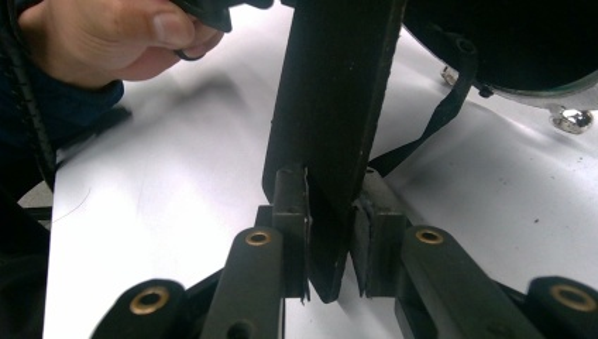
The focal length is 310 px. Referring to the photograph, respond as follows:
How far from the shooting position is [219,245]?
0.150 metres

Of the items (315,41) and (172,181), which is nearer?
(315,41)

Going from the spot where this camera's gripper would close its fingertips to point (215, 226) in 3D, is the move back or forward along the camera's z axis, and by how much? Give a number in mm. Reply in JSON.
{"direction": "forward", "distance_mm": 45}

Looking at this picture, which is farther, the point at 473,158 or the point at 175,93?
the point at 175,93

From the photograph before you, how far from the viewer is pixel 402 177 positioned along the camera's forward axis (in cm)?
14.0

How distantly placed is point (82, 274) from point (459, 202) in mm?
194

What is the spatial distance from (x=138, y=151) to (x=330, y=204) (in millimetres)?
184

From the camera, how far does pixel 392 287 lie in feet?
0.239

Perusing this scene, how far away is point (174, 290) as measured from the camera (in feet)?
0.179

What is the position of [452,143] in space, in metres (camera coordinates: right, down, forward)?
(0.071, -0.012, 0.142)

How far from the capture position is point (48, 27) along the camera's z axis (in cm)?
17.0

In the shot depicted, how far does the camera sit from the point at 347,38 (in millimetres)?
79

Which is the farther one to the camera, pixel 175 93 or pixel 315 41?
pixel 175 93

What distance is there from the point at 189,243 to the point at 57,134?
16.4 centimetres

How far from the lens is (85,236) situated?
185 mm

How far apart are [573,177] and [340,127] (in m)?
0.102

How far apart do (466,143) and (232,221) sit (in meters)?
0.118

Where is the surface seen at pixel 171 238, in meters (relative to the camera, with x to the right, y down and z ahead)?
(-0.068, 0.037, 0.163)

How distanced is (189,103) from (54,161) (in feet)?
0.380

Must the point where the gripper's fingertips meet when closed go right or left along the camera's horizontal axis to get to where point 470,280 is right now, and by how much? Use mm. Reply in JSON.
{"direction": "right", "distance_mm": 21}

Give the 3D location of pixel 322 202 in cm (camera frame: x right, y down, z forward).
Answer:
(0.7, 1.0, 9.0)

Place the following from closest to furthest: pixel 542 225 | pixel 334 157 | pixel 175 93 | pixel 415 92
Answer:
pixel 334 157 → pixel 542 225 → pixel 415 92 → pixel 175 93

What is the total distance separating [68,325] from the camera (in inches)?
5.93

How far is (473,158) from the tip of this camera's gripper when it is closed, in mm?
72

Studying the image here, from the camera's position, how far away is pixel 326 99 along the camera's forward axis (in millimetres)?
87

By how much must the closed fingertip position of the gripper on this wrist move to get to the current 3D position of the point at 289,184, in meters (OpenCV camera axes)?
(-0.011, -0.002, -0.027)

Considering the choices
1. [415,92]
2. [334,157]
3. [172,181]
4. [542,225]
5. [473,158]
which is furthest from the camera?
[172,181]
